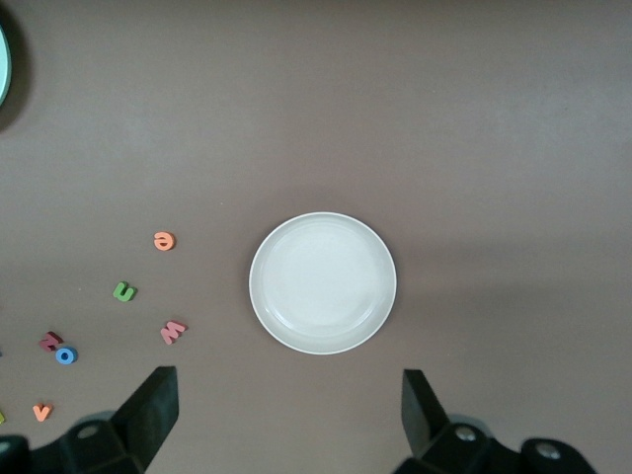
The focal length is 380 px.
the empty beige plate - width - 8 in
